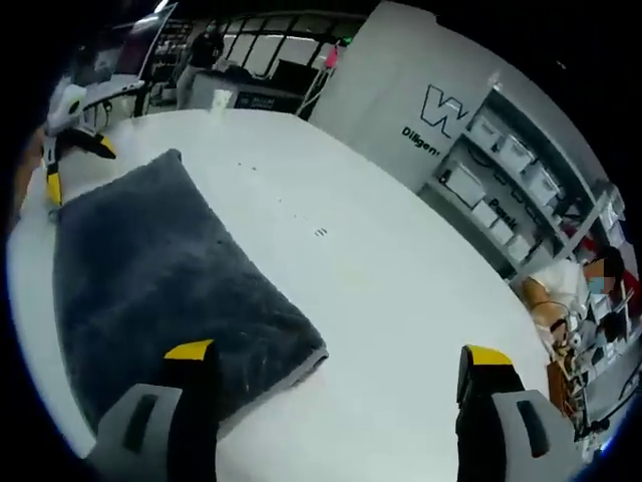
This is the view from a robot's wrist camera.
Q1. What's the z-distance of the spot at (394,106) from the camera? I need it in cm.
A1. 191.0 centimetres

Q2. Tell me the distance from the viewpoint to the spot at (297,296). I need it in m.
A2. 0.237 metres

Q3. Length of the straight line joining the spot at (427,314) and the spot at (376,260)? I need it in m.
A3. 0.127 metres

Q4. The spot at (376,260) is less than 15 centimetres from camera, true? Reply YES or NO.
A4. NO

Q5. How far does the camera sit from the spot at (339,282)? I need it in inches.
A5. 11.1 inches

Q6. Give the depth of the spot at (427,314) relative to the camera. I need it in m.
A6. 0.316 metres

